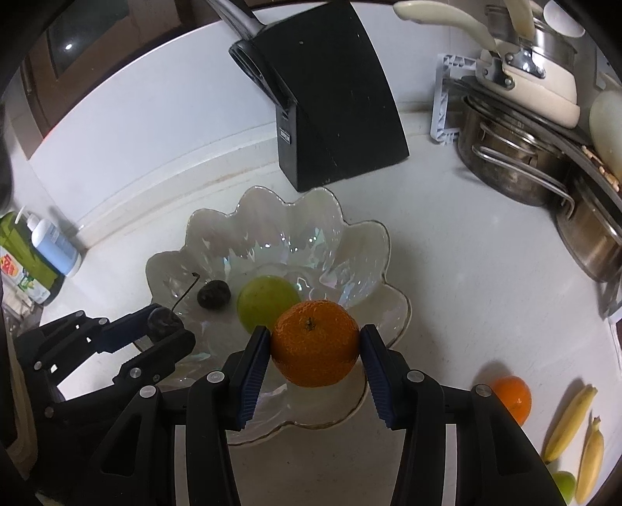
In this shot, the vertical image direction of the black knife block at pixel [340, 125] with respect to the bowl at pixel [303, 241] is up.
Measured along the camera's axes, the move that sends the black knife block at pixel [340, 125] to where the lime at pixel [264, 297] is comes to 0.062 meters to the left, 0.178 meters down and 0.074 meters back.
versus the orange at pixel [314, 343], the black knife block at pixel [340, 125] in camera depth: farther
